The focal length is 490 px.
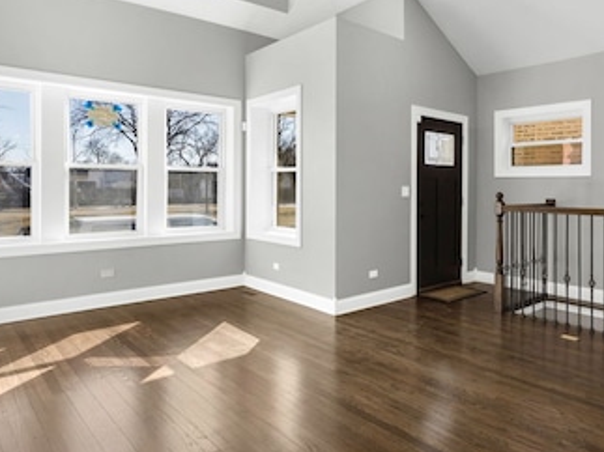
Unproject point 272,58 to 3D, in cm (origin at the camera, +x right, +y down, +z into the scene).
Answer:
(-33, -199, 567)

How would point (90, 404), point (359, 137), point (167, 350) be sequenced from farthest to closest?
point (359, 137), point (167, 350), point (90, 404)

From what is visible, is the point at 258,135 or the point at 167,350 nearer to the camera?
the point at 167,350

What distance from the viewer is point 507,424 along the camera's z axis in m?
2.72

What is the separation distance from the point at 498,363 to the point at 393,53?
136 inches

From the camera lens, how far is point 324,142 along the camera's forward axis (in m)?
4.99

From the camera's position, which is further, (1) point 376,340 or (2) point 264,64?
(2) point 264,64

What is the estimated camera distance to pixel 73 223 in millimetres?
5275

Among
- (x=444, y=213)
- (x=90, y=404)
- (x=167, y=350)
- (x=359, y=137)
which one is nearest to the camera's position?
(x=90, y=404)

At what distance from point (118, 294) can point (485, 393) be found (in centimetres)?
385

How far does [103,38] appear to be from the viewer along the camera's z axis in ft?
16.8

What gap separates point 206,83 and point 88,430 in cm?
401

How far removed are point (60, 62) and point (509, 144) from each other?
17.1 feet

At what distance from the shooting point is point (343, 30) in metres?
4.77

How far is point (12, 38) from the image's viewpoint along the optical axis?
470cm

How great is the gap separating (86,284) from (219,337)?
173 centimetres

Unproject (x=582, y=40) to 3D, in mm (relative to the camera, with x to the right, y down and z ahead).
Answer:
(3127, -2071, 4932)

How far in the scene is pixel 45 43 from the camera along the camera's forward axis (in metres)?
4.86

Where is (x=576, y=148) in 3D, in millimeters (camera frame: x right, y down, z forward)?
(3251, -916, 5350)

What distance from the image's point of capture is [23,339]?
14.7 ft

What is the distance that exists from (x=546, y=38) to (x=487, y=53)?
798 millimetres

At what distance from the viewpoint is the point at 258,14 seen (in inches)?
230

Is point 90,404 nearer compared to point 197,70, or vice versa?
point 90,404
